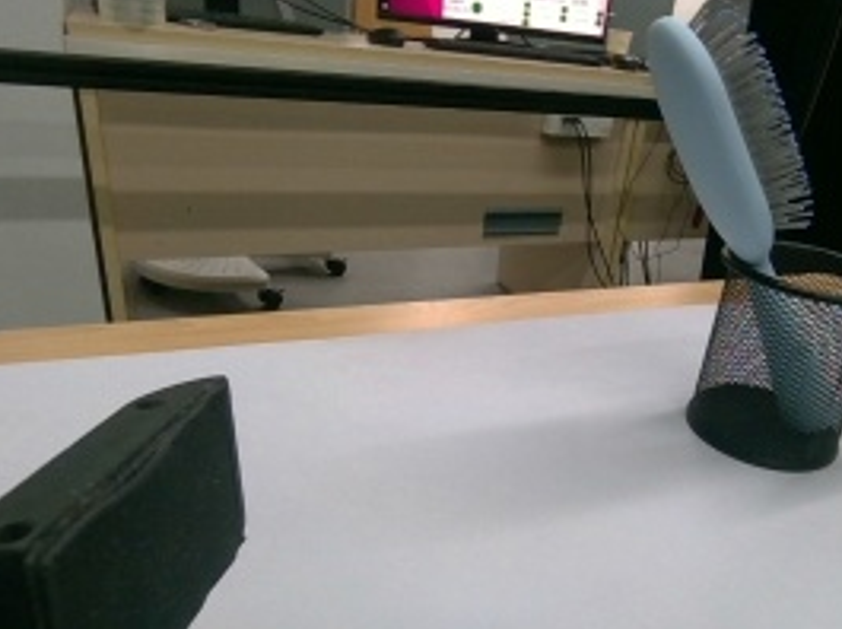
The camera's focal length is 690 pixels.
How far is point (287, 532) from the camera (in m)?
0.274
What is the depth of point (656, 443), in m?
0.367
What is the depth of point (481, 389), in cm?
39.9
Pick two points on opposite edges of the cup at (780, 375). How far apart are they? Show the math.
Physical size ≈ 12.6 cm
Edge pixels: (751, 463), (822, 249)
Apparent size = √((822 - 751)² + (463 - 249)²) = 225 px
